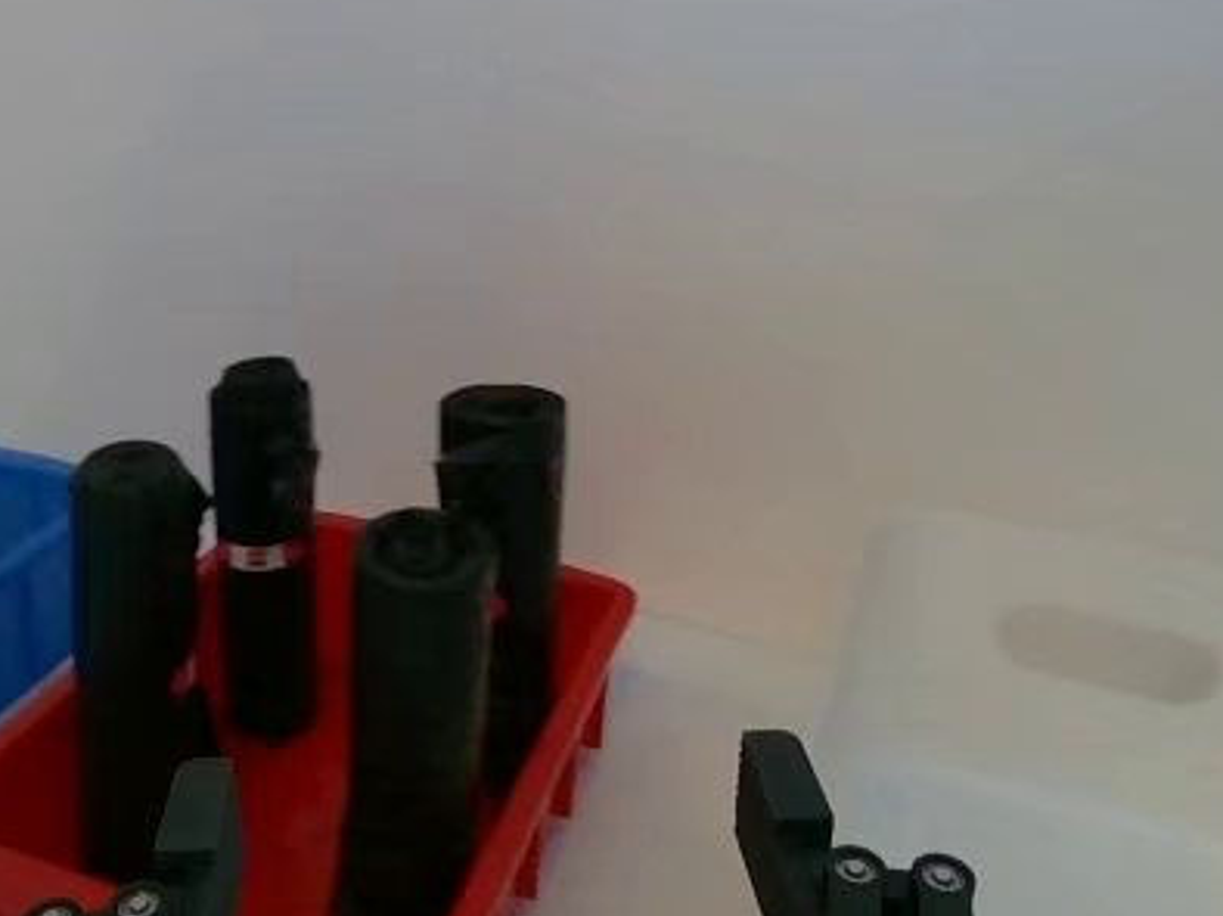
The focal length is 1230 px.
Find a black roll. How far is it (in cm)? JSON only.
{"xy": [420, 557], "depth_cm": 34.3}
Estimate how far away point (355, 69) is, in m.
0.580
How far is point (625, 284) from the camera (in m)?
0.566
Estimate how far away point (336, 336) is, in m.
0.635
